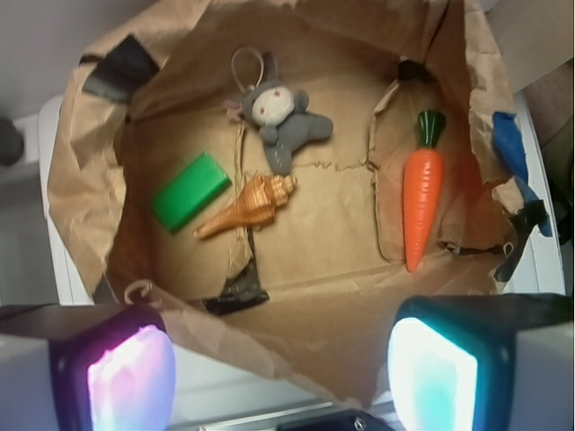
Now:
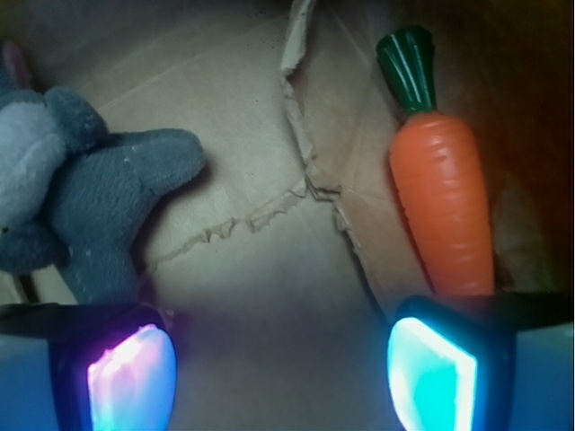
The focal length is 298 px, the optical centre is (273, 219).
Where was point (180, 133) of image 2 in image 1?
[328, 119]
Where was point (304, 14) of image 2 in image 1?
[392, 91]
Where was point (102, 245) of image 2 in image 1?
[287, 146]
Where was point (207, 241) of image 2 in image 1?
[316, 166]
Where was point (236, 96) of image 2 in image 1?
[351, 114]
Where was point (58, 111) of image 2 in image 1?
[298, 96]
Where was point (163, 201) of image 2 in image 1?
[306, 144]
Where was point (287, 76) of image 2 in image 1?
[375, 113]
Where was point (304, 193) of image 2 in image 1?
[363, 163]
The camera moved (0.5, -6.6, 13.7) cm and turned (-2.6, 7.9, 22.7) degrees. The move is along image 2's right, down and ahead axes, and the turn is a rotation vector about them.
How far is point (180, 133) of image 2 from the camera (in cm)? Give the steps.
Match in image 1: (328, 119)
Lens distortion: small
Without the rotation = (328, 119) rotated by (2.6, -7.9, -22.7) degrees = (242, 99)
Shift in x = 242 − 180 = 62 px
Pixels from centre = 242 − 273 = -31 px
Depth = (focal length × move right − pixels from centre × move ahead) / shift = (298 × 0.5 − (-31) × 13.7) / 62 = (149 − (-424.7)) / 62 = 573.7 / 62 = 9.3 cm
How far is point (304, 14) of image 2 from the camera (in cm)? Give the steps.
Match in image 1: (392, 91)
Lens distortion: too large to triangulate
Estimated depth ≈ 8.7 cm
